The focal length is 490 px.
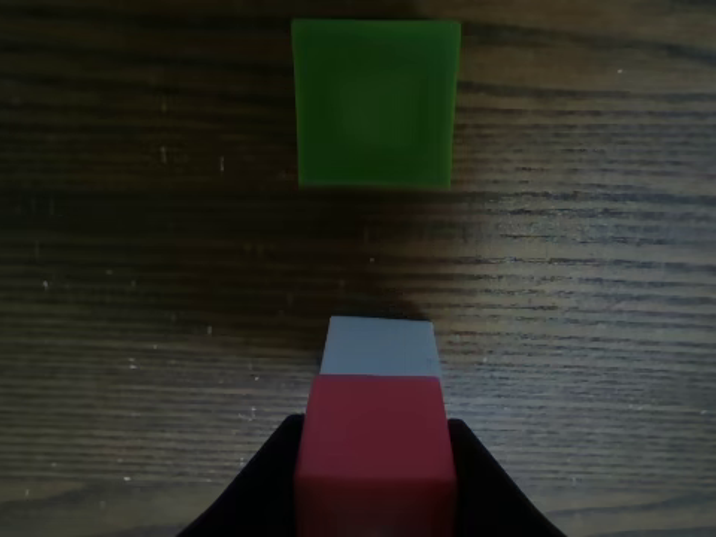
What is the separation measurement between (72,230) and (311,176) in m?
0.07

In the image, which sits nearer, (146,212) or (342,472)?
(342,472)

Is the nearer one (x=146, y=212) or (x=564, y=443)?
(x=146, y=212)

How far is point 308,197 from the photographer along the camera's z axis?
0.362 ft

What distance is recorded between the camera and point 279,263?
11.7 centimetres

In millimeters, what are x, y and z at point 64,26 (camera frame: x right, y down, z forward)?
(-59, -49, 99)

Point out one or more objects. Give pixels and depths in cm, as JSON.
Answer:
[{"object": "green cube", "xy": [376, 102], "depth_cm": 8.0}, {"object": "grey cube", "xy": [379, 346], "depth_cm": 10.9}, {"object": "table", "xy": [677, 300], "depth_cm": 11.7}]

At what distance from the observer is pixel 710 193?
0.349 feet

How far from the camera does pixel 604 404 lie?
5.07 inches

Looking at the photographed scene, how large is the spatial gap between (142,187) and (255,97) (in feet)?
0.11

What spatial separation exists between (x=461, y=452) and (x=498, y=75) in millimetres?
74

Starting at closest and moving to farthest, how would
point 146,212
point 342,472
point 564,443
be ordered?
point 342,472
point 146,212
point 564,443

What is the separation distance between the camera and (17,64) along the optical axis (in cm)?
10.2

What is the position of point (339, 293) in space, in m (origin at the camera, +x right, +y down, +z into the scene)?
(-0.004, 0.006, 0.119)

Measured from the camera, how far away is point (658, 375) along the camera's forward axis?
12.5cm

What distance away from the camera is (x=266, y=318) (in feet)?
0.40

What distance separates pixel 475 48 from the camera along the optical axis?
9.8 centimetres

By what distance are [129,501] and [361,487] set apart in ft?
0.36
